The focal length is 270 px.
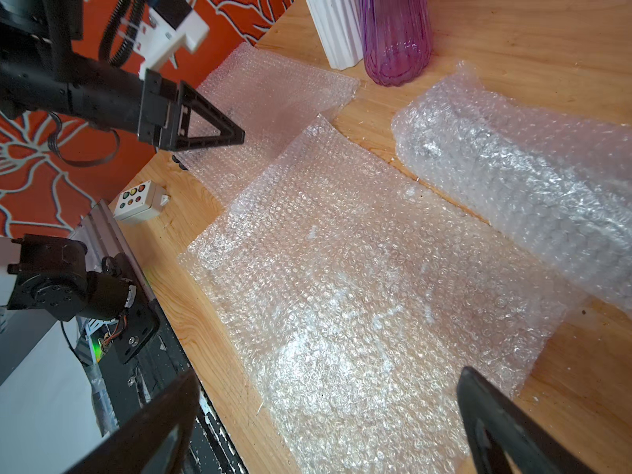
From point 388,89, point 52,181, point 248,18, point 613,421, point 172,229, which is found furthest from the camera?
point 248,18

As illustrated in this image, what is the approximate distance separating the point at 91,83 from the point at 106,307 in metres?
0.302

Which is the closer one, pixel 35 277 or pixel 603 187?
pixel 603 187

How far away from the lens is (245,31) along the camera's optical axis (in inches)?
27.26

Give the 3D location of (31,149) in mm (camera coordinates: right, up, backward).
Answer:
(-552, 158, -542)

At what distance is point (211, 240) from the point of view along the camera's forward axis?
445 mm

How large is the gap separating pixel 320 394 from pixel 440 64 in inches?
18.53

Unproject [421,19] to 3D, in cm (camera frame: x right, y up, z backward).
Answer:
(15.3, 29.3, -37.0)

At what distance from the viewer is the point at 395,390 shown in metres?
0.259

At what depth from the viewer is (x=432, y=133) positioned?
260 millimetres

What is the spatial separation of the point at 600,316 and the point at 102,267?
0.689m

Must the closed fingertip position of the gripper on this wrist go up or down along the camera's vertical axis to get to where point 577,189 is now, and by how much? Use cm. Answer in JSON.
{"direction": "up", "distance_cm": 8.0}

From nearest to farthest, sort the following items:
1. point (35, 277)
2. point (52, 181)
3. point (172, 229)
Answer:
point (35, 277), point (172, 229), point (52, 181)

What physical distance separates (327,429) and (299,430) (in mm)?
31

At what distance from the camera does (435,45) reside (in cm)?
42.9

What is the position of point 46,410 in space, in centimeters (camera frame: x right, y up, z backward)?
(-41.4, -25.0, -43.6)

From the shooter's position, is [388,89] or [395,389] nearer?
[395,389]

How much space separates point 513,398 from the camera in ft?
0.730

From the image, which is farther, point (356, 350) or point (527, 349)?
point (356, 350)

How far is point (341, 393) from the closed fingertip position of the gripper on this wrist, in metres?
0.209

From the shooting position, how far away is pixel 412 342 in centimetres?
26.9

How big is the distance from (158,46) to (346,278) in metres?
0.312

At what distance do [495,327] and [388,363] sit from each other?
10.7 centimetres

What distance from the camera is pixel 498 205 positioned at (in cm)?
23.0

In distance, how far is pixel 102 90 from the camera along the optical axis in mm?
263

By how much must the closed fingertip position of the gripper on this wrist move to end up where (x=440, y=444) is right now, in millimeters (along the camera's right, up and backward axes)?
(104, -120, -133)

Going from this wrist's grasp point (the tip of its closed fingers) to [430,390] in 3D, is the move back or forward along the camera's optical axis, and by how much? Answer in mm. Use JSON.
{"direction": "forward", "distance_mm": 152}
